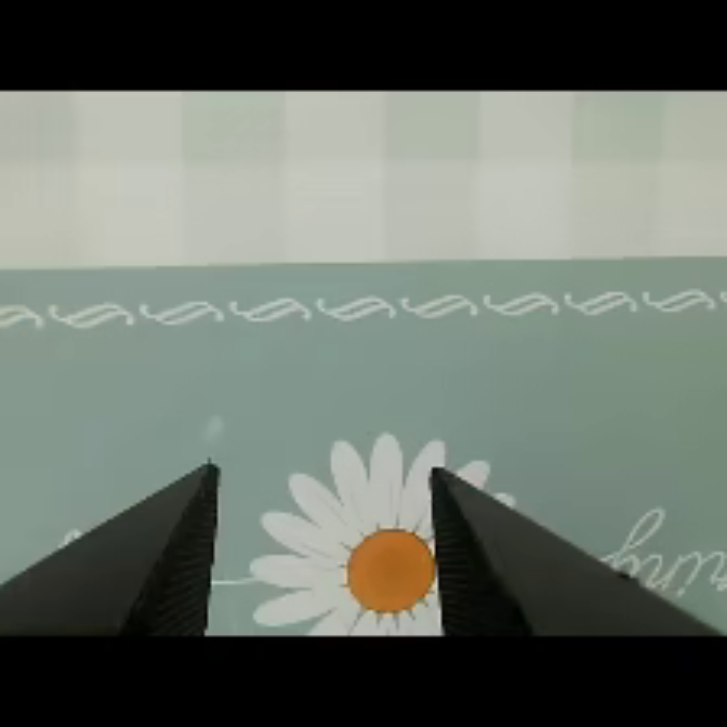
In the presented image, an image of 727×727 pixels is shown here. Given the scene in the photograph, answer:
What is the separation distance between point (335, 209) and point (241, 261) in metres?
0.043

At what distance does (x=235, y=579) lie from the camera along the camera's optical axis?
324 millimetres

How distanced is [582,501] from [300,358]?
0.139 metres

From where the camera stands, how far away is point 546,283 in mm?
327

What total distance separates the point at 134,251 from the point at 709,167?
24.1cm

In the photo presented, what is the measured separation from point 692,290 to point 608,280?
0.126 ft

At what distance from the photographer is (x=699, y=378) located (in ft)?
1.115

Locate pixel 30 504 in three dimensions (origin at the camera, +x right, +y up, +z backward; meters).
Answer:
(-0.123, -0.051, -0.311)

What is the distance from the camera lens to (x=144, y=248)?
30.6 centimetres

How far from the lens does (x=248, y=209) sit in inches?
12.16

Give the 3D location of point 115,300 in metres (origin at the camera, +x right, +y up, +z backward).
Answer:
(-0.088, 0.030, -0.307)

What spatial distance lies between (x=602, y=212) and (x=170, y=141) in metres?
0.179

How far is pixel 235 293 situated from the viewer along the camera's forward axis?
0.312m

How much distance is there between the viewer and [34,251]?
30.1 centimetres

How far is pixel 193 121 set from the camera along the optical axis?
303 mm

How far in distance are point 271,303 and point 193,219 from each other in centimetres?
4.5

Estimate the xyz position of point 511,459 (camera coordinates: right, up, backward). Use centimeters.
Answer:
(7.4, -3.6, -33.4)

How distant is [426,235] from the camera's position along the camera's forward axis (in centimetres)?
31.8
